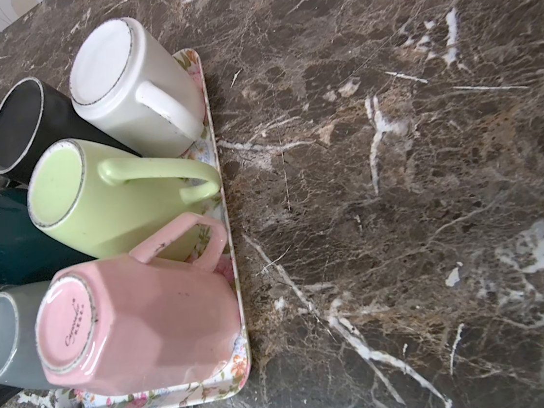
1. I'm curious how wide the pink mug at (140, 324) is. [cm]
Probably around 7.3 centimeters.
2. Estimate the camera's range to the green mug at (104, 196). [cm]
Roughly 20.5 centimeters from the viewpoint.
